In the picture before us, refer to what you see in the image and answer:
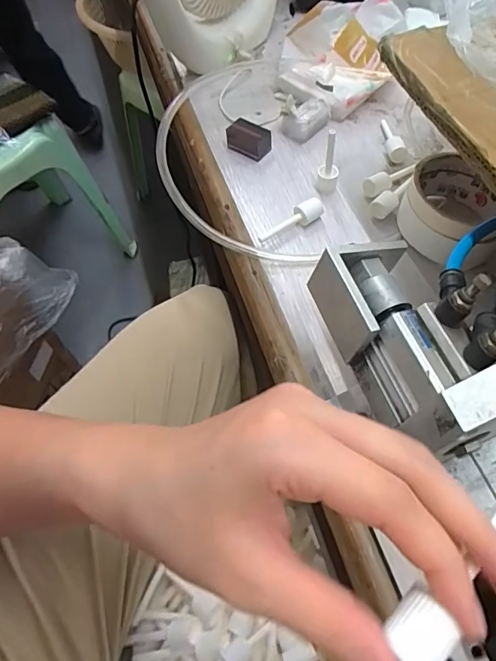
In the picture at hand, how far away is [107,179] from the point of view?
1603 millimetres

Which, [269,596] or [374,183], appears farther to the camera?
[374,183]

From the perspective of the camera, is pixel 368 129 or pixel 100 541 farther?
pixel 368 129

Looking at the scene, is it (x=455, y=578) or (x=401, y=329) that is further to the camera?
(x=401, y=329)

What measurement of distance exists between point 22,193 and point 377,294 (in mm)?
1394

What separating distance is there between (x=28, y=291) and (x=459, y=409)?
70.1 centimetres

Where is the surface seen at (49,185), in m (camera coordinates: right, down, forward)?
(-0.559, -0.426, 1.357)

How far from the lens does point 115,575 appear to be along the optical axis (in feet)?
1.35

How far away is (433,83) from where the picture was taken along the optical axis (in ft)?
0.90

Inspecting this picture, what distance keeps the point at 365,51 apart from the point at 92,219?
43.91 inches

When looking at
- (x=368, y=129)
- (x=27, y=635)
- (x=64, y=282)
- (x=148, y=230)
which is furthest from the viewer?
(x=148, y=230)

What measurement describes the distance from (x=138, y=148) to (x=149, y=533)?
126.8 cm

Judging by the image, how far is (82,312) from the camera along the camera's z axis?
4.568 ft

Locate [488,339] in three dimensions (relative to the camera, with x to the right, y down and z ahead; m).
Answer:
(0.115, 0.003, 0.215)

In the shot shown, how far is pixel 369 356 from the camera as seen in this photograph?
10.33 inches

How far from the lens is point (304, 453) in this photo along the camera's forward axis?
15.1cm

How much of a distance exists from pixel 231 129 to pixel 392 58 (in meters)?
0.19

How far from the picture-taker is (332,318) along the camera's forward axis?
0.27 metres

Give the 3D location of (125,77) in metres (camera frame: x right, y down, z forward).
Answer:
(-0.269, -0.566, 0.999)

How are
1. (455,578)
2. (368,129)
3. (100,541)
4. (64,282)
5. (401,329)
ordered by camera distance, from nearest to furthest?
(455,578) → (401,329) → (100,541) → (368,129) → (64,282)

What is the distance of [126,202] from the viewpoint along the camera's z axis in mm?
1651

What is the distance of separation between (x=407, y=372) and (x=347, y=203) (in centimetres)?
22.3

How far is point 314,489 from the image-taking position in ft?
0.50
